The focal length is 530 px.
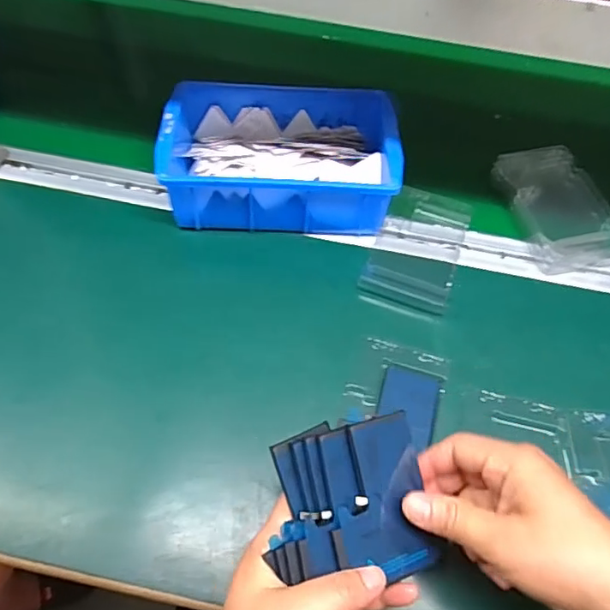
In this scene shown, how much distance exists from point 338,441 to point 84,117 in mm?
651

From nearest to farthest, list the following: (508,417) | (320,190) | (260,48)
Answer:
(508,417)
(320,190)
(260,48)

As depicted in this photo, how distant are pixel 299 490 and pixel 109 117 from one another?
2.170ft

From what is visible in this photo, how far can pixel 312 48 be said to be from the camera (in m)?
0.745

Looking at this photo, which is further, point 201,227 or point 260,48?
point 260,48

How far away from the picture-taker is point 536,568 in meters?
0.260

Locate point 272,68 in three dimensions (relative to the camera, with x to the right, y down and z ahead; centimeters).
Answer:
(-4.7, -34.3, 77.2)

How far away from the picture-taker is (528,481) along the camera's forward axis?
0.919 feet

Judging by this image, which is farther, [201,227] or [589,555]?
[201,227]

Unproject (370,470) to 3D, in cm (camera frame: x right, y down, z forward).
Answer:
(3.8, 9.5, 30.6)

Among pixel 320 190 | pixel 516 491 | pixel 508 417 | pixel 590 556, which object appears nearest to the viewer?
pixel 590 556

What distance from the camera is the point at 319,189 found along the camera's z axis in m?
0.435

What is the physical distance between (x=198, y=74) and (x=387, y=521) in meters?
0.691

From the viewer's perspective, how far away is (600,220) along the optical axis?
492 mm

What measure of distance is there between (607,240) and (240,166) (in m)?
0.334

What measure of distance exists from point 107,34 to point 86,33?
27 mm

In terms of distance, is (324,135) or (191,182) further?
(324,135)

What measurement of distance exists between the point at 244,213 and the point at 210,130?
4.44 inches

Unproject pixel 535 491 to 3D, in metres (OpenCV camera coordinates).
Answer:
(0.120, 0.097, 0.276)

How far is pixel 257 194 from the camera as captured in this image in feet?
1.439

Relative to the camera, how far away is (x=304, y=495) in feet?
0.989

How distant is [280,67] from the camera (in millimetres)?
769

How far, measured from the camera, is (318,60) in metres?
0.758
